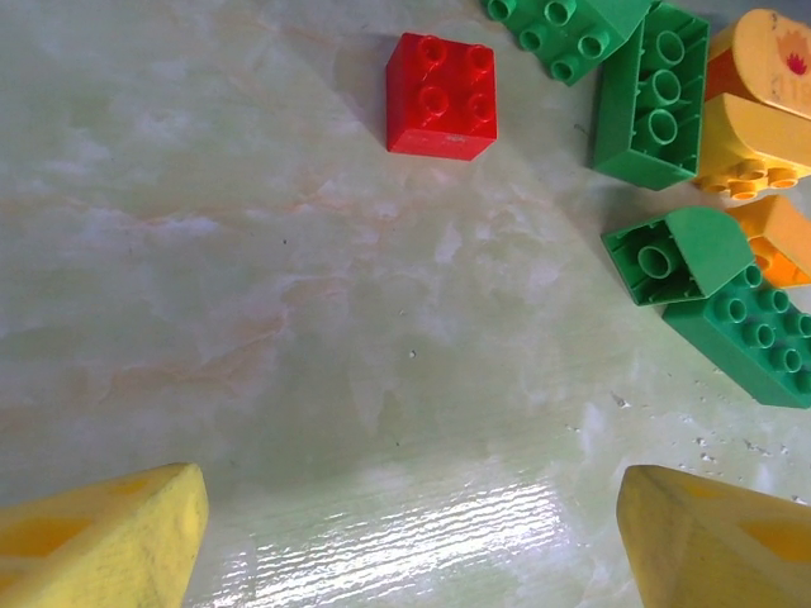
Name the side of the red lego near (440, 81) where the green brick near (649, 119) is, left or right.
Answer:
right
If the image were flipped horizontally, which would be further left, the red lego near (440, 81) or the green brick near (649, 119)?
Answer:
the green brick
